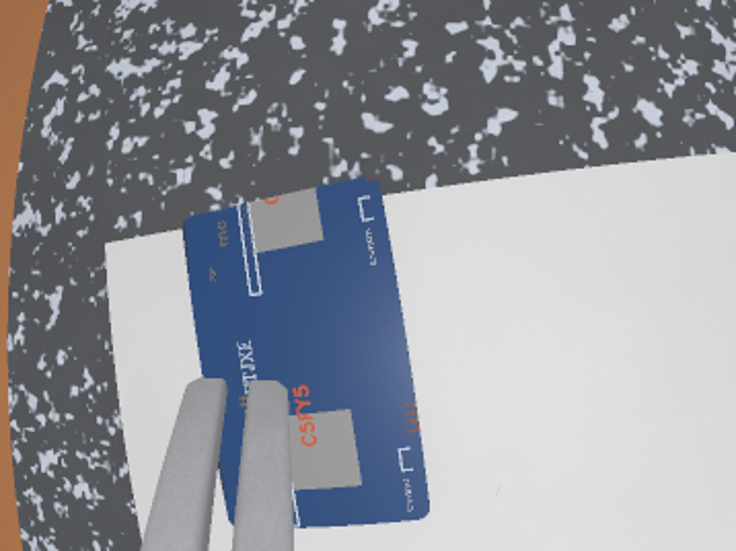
how far is the card seen at (315,336) away from the gripper tips
No need to be exact. Reply in plain English.

The straight-line distance between the gripper tips and the card seen at (315,336) is 0.04 metres.

Relative to my fingertips, how far to the side is the surface at (77,23)? No need to be exact. Reply in plain English.

The TCP must translate sideways to align with the surface at (77,23), by 0.07 metres to the left.

Along the approach direction, how far must the gripper still advance to reach the surface at (77,23)? No need to be exact. Reply in plain English.

The gripper's remaining advance to be level with the surface at (77,23) is 0.12 metres.

How far off are the gripper fingertips from the surface at (461,288)? No need to be exact. Reply in plain English.

The separation between the fingertips and the surface at (461,288) measures 0.06 metres.

